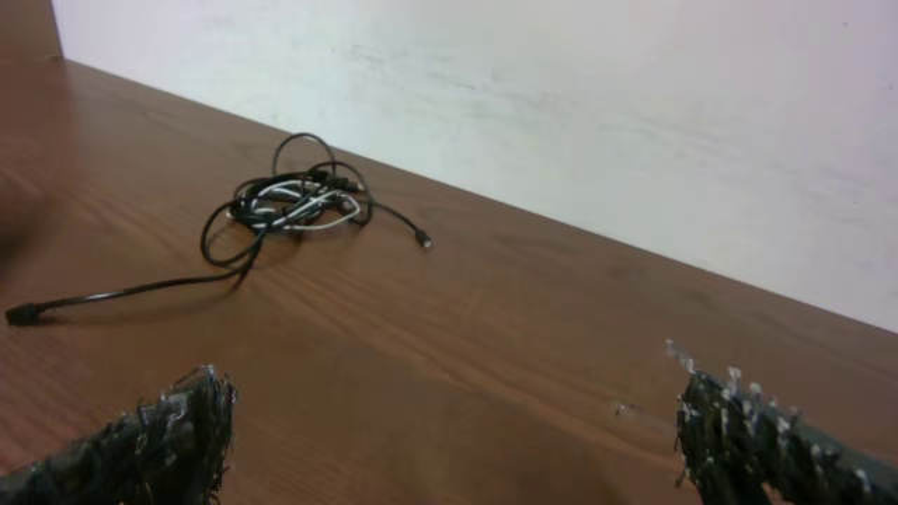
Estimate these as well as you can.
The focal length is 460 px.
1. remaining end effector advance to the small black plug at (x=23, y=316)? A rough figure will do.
about 19 cm
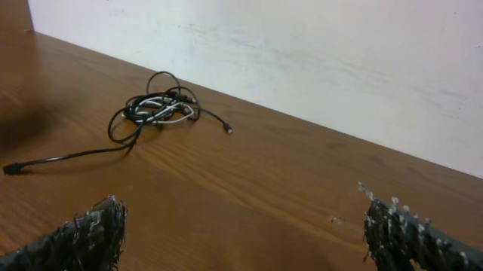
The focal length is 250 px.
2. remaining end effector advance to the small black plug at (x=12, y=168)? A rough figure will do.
about 19 cm
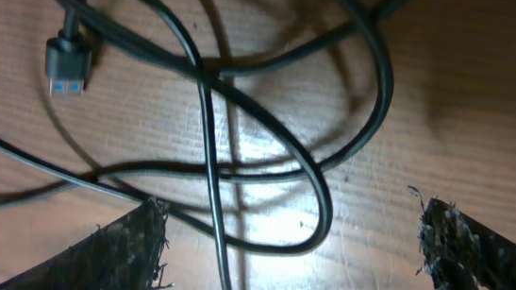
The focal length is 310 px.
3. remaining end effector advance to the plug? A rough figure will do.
about 5 cm
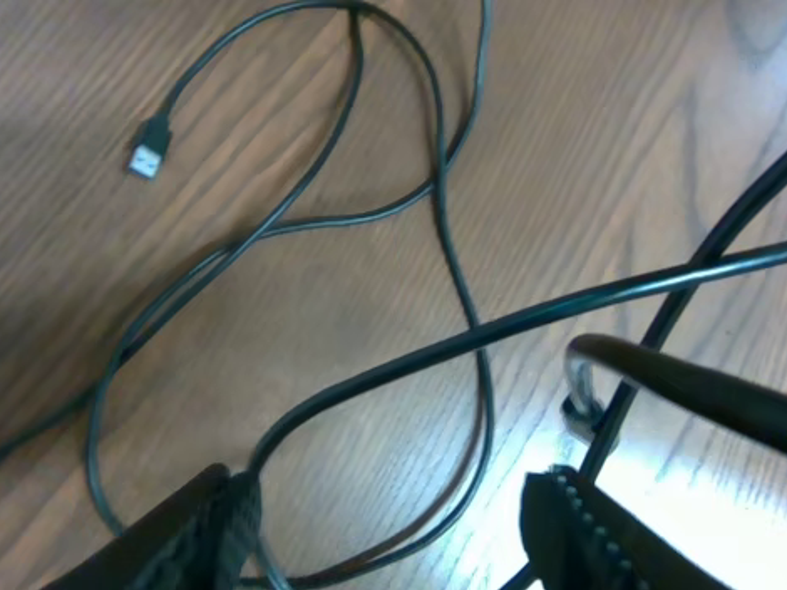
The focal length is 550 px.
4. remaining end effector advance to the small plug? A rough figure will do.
about 22 cm
